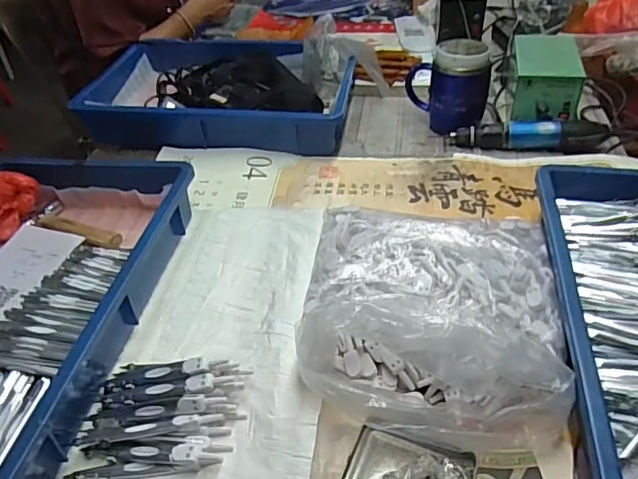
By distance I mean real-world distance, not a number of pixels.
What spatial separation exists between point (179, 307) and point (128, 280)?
0.075 metres

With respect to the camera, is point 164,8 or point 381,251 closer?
point 381,251

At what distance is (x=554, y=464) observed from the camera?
0.412 meters

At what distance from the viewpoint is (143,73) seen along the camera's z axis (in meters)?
1.004

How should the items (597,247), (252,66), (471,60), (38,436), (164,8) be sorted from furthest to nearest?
(164,8), (252,66), (471,60), (597,247), (38,436)

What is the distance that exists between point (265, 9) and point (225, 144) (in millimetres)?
802

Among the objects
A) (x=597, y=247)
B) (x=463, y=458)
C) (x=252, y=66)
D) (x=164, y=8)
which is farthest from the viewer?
(x=164, y=8)

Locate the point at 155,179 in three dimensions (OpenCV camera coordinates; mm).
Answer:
(-217, -79, 673)

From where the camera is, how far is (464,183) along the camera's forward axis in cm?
71.2

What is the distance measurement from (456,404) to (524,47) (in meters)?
0.648

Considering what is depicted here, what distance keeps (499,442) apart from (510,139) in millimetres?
515

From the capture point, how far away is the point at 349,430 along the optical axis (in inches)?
17.57

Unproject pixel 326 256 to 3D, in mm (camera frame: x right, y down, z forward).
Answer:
(8, 19, 549)

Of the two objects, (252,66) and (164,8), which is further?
(164,8)

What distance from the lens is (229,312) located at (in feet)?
1.829

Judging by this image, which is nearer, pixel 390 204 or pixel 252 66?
pixel 390 204

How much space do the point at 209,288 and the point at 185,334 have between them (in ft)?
0.221

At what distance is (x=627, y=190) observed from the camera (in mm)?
608

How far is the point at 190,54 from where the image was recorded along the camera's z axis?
103.7 cm

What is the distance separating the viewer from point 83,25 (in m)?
1.142

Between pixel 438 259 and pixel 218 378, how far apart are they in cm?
24.2

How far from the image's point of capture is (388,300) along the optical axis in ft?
1.538

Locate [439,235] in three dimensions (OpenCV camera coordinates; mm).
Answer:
(130, -5, 546)
